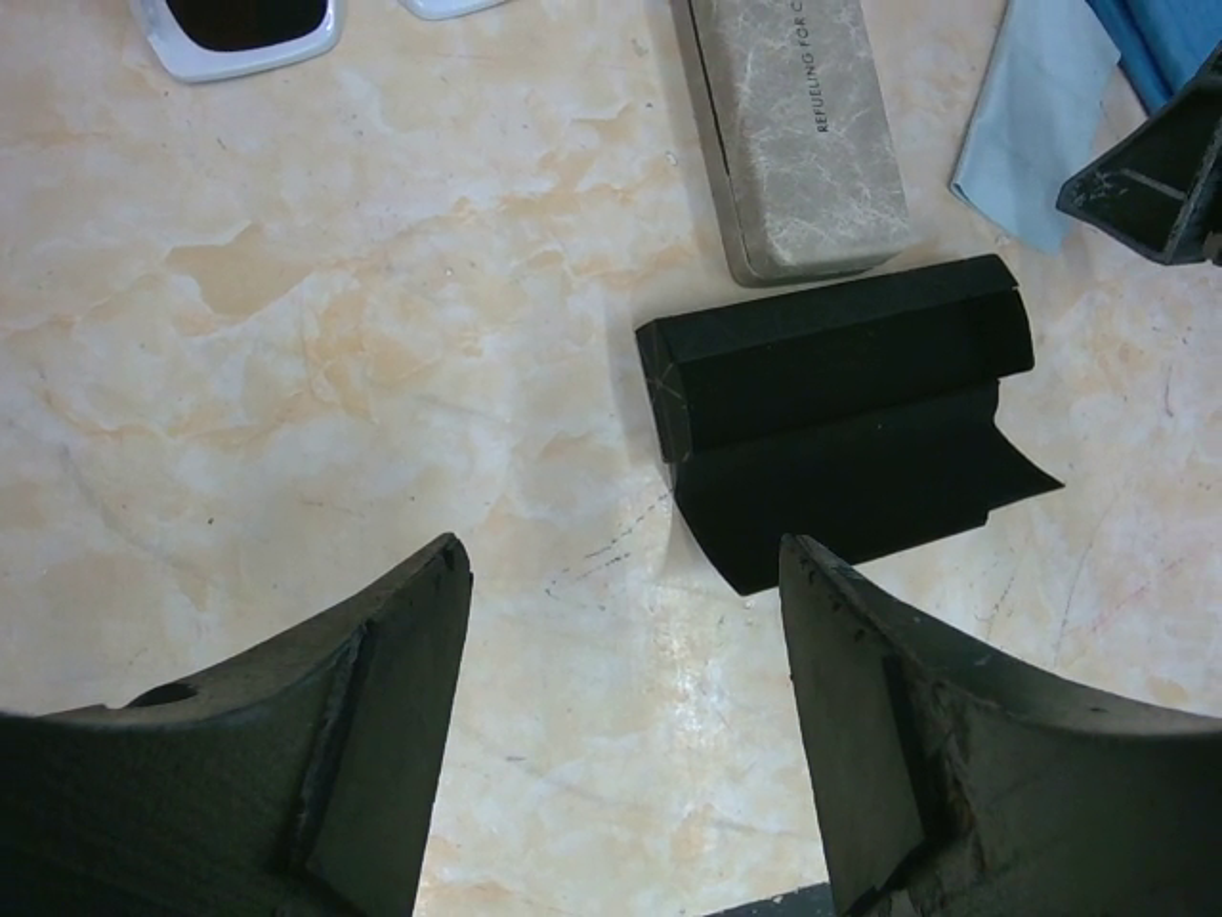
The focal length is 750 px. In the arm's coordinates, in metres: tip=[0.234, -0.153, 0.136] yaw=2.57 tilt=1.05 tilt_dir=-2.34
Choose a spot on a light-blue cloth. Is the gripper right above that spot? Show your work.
Light-blue cloth: at (1033, 128)
Going straight down, the gripper lands at: (521, 562)
Error right in the image ≈ 0.244 m
Error up in the image ≈ 0.207 m
Image right, in the arm's axes = (cos(yaw), sin(yaw)) = (cos(2.57), sin(2.57)) = (-0.841, 0.541)
Image up, in the arm's axes = (-sin(yaw), cos(yaw)) = (-0.541, -0.841)
Move = error right × image right + error up × image up = 0.244 × (-0.841, 0.541) + 0.207 × (-0.541, -0.841) = (-0.317, -0.042) m
Goal = tip + move = (0.234, -0.153) + (-0.317, -0.042) = (-0.083, -0.195) m
Distance to move = √((-0.317)² + (-0.042)²) = 0.320 m
Lined up (within 0.02 m)? 0.320 ≥ 0.02, so no
